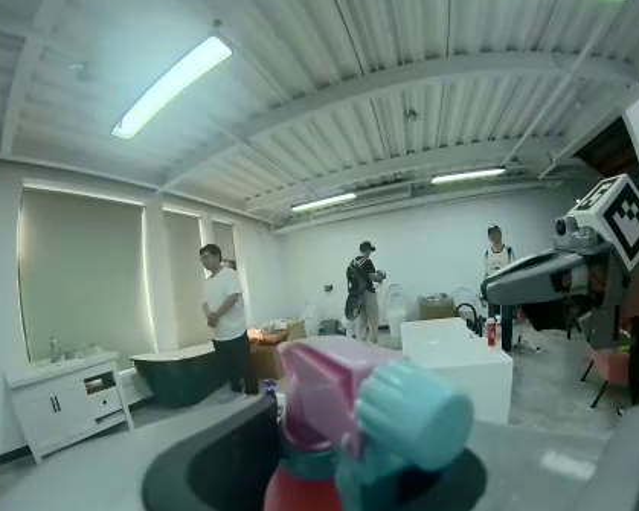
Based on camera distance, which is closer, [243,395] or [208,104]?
[208,104]

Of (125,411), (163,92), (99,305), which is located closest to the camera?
(163,92)

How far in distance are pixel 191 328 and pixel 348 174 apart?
3320mm

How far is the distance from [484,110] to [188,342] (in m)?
4.83

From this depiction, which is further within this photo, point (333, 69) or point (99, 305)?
point (99, 305)

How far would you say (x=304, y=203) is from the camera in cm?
396.8

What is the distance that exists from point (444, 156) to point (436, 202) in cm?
146.4

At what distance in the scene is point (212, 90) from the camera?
1.62 meters

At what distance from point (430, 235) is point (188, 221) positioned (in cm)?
437.2

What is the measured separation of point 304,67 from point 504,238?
4431 mm

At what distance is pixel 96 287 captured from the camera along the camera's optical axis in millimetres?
1886

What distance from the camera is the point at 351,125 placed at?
2.45 m

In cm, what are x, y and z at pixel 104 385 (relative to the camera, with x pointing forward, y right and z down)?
(137.6, -193.6, 111.7)

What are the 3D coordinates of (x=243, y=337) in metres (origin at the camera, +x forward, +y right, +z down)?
(2.161, -0.775, 0.832)

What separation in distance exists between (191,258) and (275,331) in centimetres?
175.4

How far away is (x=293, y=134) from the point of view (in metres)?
2.50

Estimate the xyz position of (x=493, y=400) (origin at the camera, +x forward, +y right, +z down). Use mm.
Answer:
(1145, 1174, 922)

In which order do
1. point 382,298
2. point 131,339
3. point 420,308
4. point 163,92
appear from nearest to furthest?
point 163,92
point 131,339
point 420,308
point 382,298

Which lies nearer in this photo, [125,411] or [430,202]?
[125,411]

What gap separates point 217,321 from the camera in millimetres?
2022

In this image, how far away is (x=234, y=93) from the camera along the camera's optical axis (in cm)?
171.7

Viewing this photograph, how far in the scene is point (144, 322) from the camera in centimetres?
235.2

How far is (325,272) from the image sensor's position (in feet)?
16.66
